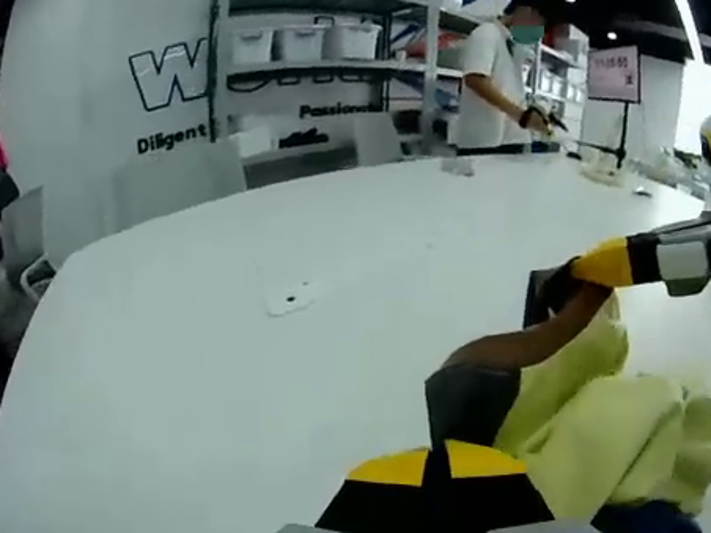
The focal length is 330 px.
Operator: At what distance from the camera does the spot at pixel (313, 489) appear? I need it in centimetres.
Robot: around 18.4 centimetres
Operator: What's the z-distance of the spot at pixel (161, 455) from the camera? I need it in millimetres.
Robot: around 204 millimetres
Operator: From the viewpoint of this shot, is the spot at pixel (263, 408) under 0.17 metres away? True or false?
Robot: false
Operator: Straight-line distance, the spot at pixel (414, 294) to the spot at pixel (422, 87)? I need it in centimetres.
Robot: around 307.8 centimetres
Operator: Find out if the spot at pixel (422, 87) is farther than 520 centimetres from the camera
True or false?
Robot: false
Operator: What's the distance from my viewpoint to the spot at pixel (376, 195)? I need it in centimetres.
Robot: around 75.3 centimetres
